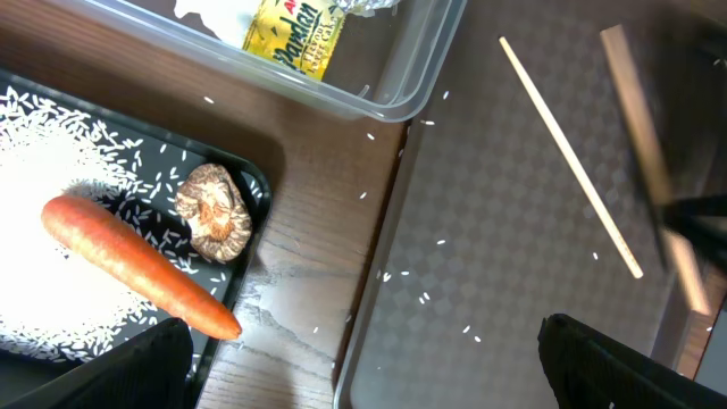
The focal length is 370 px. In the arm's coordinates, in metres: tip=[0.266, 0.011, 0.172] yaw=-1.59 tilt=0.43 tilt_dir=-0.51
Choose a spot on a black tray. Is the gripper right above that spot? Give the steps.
Black tray: pixel (26, 373)
Spot straight below the gripper: (313, 230)
Offset right in the picture ~ -0.185 m
Offset up in the picture ~ -0.088 m
Picture right, in the arm's axes = (cos(yaw), sin(yaw)) = (cos(-1.59), sin(-1.59)) = (-0.019, -1.000)
Picture up, in the arm's axes = (-sin(yaw), cos(yaw)) = (1.000, -0.019)
Move = offset right * picture right + offset up * picture up = -0.185 * (-0.019, -1.000) + (-0.088) * (1.000, -0.019) = (-0.084, 0.187) m
Target = tip + move = (0.266, 0.011) + (-0.084, 0.187) = (0.182, 0.198) m
Distance to move = sqrt((-0.084)**2 + 0.187**2) = 0.205 m
Lined up (within 0.02 m)? 0.205 >= 0.02, so no
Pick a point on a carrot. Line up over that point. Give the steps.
Carrot: pixel (86, 228)
Spot straight below the gripper: (313, 230)
Offset right in the picture ~ -0.130 m
Offset up in the picture ~ 0.011 m
Picture right, in the arm's axes = (cos(yaw), sin(yaw)) = (cos(-1.59), sin(-1.59)) = (-0.019, -1.000)
Picture up, in the arm's axes = (-sin(yaw), cos(yaw)) = (1.000, -0.019)
Move = offset right * picture right + offset up * picture up = -0.130 * (-0.019, -1.000) + 0.011 * (1.000, -0.019) = (0.013, 0.130) m
Target = tip + move = (0.266, 0.011) + (0.013, 0.130) = (0.279, 0.141) m
Distance to move = sqrt(0.013**2 + 0.130**2) = 0.131 m
Lined up before the move (within 0.02 m)? 0.131 >= 0.02, so no
